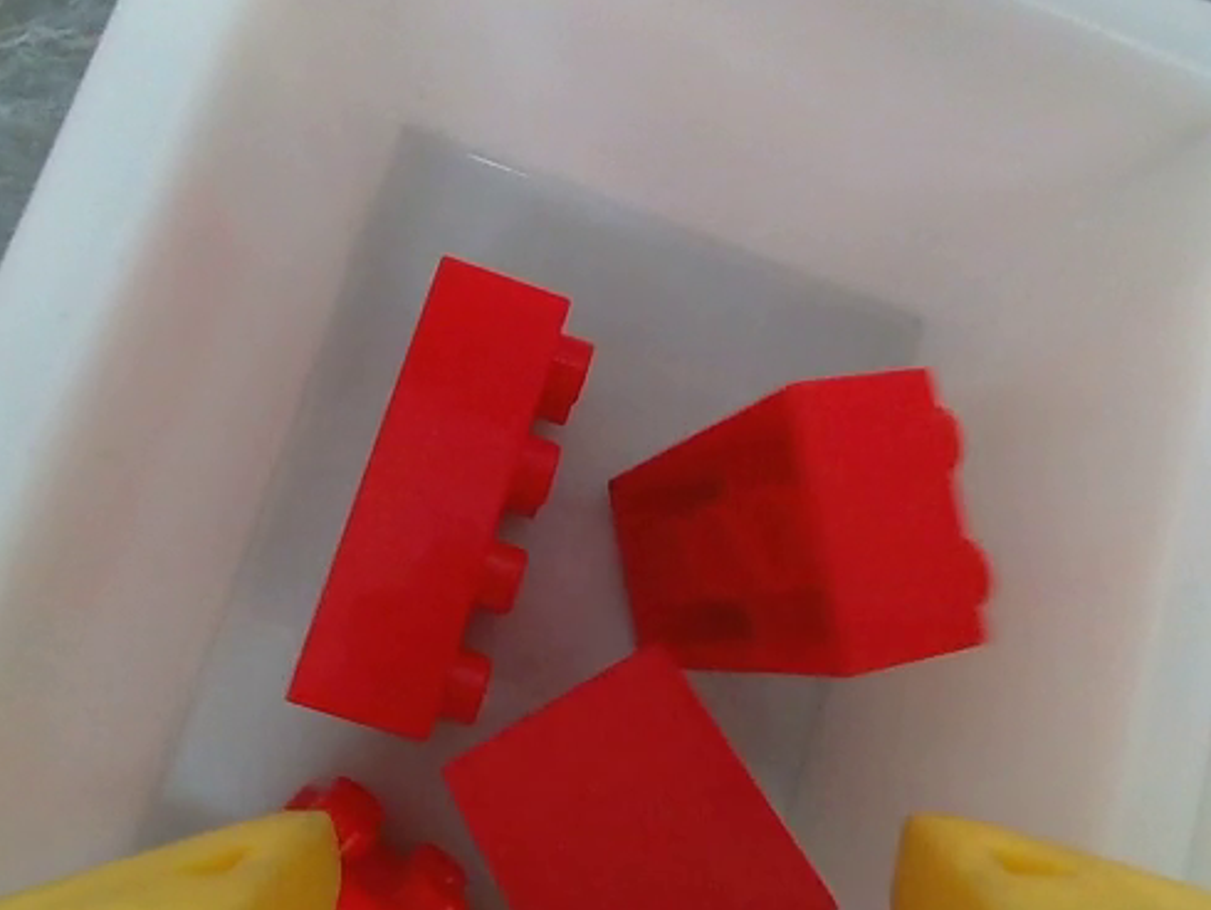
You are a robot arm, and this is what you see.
Which way would a fan aimed from the red lego near x=792, y=540 at the red block near x=495, y=367 push the air, left or right as seen by the camera?
Options: right | left
Answer: left
If the image were rotated by 180 degrees, would the red block near x=495, y=367 lie to the right or left of the red lego near x=792, y=540?
Options: left | right
Answer: right
